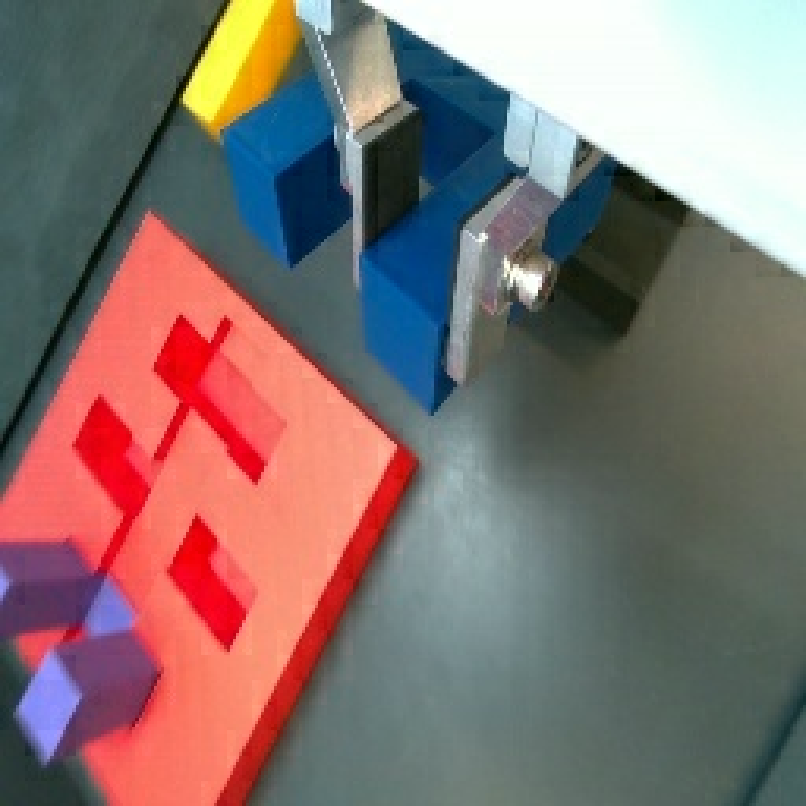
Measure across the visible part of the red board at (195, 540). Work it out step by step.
True size ≈ 24.1 cm
Endpoints: (28, 454), (338, 614)
Apparent size = √((338 - 28)² + (614 - 454)²) = 349 px
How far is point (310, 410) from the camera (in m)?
0.291
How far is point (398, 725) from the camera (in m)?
0.302
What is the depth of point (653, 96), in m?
0.063
